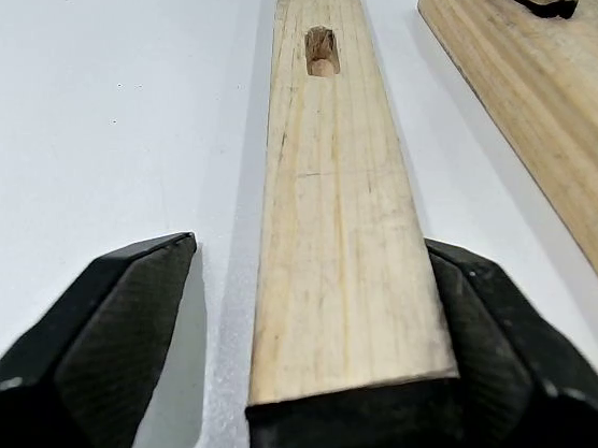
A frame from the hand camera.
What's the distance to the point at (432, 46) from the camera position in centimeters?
17.2cm
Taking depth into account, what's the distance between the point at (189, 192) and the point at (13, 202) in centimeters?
5.9cm
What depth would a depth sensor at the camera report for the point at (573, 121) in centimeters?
10.0cm
